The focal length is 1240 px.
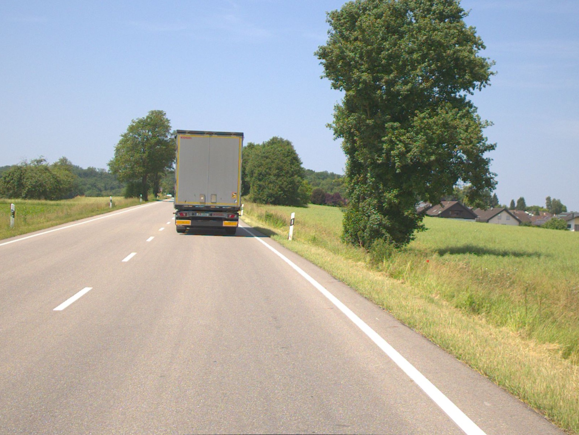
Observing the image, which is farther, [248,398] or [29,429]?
[248,398]

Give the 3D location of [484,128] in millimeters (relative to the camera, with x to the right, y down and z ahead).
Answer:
(6533, -2982, 41731)

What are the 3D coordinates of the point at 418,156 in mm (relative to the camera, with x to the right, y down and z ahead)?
(4288, -2023, 41396)

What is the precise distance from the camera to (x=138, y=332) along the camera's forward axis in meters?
14.0

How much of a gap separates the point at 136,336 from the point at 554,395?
5409 millimetres

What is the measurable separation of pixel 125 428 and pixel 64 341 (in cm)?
485

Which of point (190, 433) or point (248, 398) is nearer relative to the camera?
point (190, 433)

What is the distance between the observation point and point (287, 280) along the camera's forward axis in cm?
2281

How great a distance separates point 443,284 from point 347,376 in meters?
13.9

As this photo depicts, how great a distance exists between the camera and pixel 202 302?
17904 mm

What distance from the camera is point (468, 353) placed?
471 inches

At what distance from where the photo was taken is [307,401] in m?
9.42

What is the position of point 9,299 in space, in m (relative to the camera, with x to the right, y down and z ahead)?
(-4.04, 1.18, 17.84)

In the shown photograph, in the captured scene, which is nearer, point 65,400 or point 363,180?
point 65,400

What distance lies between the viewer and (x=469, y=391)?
32.5ft

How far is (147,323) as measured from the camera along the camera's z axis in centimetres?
1491

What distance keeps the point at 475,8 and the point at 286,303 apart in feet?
96.3

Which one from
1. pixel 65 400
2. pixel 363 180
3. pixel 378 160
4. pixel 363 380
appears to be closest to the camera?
pixel 65 400

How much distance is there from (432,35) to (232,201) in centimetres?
1005

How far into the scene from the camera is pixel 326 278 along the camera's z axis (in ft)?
77.2

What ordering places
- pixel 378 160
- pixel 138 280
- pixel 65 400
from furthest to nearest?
pixel 378 160 → pixel 138 280 → pixel 65 400

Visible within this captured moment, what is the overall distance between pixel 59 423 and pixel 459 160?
35.2m

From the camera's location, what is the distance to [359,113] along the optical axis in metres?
44.5
